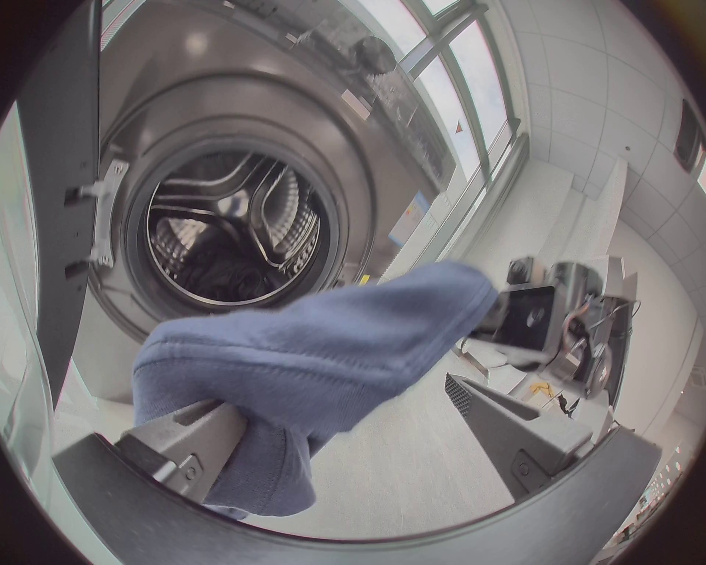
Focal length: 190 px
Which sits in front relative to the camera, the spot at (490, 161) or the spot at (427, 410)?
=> The spot at (427, 410)
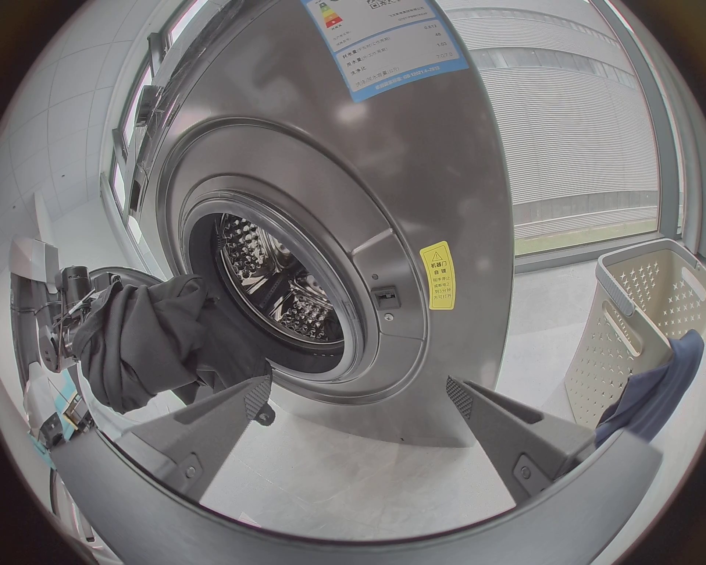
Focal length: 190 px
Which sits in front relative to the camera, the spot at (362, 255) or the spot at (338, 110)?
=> The spot at (338, 110)
